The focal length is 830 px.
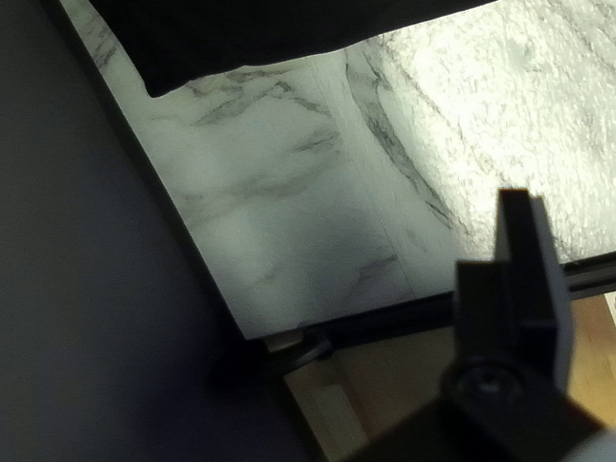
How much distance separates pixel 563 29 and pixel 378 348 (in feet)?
0.97

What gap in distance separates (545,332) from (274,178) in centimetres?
52.8

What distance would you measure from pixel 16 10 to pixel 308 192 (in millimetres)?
241

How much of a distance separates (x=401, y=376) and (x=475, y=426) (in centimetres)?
59.5

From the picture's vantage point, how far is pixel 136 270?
0.66m

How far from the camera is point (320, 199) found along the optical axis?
24.42 inches

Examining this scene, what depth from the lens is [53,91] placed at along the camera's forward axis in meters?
0.64

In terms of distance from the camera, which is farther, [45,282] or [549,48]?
[45,282]

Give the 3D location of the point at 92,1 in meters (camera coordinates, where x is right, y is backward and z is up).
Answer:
(-0.145, -0.599, 0.157)

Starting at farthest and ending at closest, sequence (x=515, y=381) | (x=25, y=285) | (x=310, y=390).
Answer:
1. (x=310, y=390)
2. (x=25, y=285)
3. (x=515, y=381)

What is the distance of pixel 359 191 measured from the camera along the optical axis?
605 millimetres

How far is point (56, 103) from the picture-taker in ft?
2.09

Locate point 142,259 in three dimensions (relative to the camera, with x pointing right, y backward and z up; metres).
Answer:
(-0.125, -0.669, -0.022)

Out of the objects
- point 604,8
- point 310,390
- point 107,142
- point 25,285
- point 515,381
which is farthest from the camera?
point 310,390

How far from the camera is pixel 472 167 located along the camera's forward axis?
1.851 feet

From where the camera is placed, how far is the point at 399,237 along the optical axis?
610 millimetres

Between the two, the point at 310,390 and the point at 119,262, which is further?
the point at 310,390

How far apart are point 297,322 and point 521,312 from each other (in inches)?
22.79

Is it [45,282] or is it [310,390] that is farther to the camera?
[310,390]

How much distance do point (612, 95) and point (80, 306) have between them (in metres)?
0.39

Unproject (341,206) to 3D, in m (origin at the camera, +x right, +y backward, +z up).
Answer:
(0.026, -0.616, 0.018)

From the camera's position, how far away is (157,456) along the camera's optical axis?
2.070 feet

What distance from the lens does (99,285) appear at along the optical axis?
62.8cm
